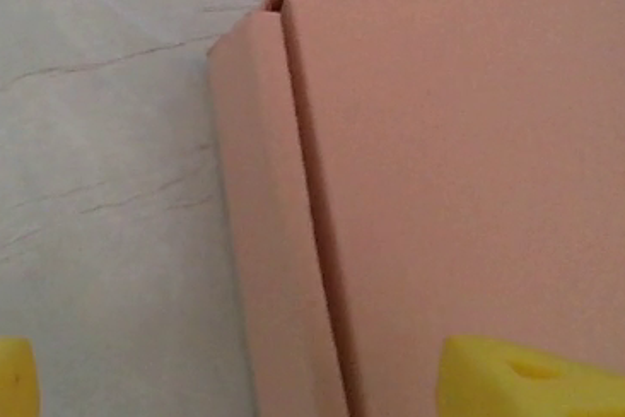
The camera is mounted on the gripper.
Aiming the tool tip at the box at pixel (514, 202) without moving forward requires 5.4 cm right and 0.1 cm up.
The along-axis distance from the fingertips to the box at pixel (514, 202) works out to 4.0 cm.
